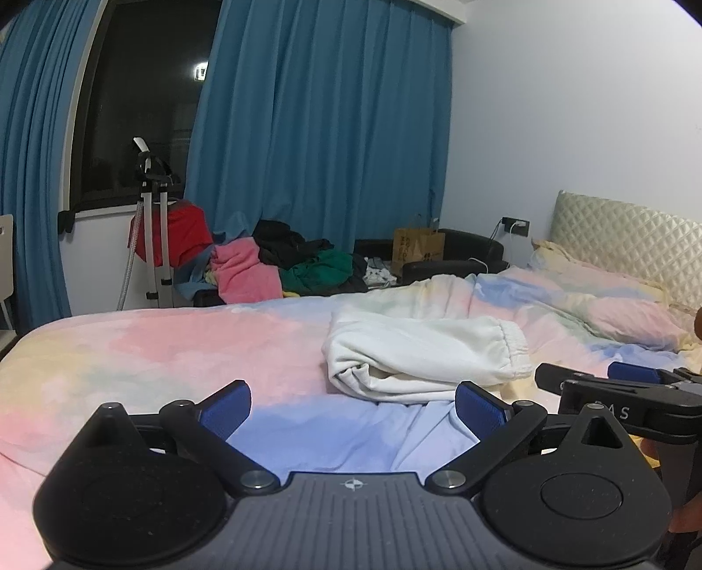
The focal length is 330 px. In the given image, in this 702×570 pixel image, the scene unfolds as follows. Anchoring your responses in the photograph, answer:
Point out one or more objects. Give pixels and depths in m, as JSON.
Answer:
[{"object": "pastel bedspread", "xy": [153, 350], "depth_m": 0.570}, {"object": "tripod stand", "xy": [151, 228], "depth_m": 1.174}]

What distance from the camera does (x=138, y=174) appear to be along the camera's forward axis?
1001 mm

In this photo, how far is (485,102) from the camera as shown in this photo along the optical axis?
5.695ft

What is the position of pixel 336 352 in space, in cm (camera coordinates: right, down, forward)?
(-2.4, 8.2, 53.5)

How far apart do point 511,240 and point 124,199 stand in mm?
2297

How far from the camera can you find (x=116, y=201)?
148.1 cm

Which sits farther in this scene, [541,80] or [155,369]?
[541,80]

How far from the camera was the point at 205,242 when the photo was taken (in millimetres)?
1432

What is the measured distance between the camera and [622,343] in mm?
754

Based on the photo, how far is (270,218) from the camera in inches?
70.94

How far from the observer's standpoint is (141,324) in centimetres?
65.0

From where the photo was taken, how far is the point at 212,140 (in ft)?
4.963

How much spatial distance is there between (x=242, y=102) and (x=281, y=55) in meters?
0.382

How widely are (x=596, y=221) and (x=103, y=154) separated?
8.991 feet

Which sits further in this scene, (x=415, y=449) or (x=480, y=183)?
(x=480, y=183)

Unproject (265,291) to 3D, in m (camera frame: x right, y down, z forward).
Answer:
(-0.383, -0.050, 1.423)

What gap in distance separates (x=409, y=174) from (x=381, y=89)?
0.585 meters

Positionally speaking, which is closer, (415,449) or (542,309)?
(415,449)
